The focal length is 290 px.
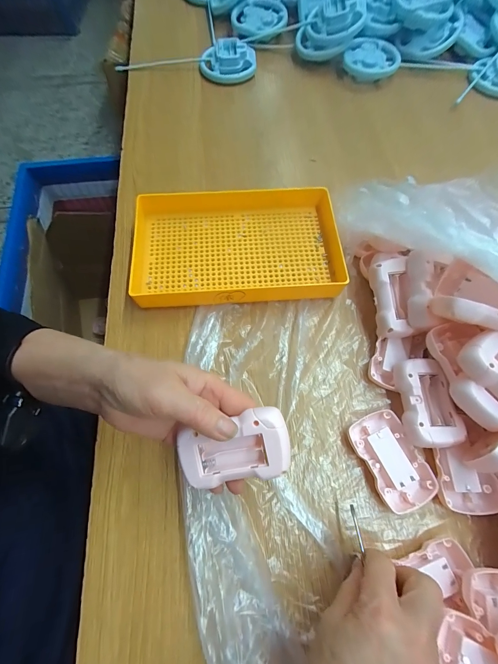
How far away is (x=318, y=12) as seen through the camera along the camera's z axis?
0.568 meters

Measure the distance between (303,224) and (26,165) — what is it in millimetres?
1017

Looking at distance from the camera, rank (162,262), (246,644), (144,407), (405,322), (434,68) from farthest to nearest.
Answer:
(434,68), (162,262), (405,322), (246,644), (144,407)

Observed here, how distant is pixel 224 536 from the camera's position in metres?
0.240

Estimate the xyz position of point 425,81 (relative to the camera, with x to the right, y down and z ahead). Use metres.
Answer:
(0.332, -0.469, 0.571)

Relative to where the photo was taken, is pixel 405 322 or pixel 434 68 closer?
pixel 405 322

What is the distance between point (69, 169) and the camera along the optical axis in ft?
3.131

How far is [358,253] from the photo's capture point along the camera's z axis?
376mm

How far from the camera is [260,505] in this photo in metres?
0.266

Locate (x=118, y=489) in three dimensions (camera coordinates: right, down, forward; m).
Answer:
(-0.127, 0.155, 0.277)

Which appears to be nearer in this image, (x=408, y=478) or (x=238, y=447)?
(x=238, y=447)

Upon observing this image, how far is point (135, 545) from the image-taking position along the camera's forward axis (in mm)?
257

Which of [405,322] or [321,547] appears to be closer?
[321,547]

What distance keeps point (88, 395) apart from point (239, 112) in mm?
658

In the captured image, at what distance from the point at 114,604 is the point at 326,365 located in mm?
298

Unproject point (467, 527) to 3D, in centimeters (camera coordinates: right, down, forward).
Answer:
(20.6, 18.6, 26.5)

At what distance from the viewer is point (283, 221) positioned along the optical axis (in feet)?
1.295

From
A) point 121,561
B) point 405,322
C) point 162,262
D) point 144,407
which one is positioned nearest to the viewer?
point 144,407

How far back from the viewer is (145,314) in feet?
1.165

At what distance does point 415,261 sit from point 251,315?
18.8cm

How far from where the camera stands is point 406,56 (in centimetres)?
59.3

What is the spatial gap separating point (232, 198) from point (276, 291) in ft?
0.497

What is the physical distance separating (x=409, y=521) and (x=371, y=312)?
0.223 meters
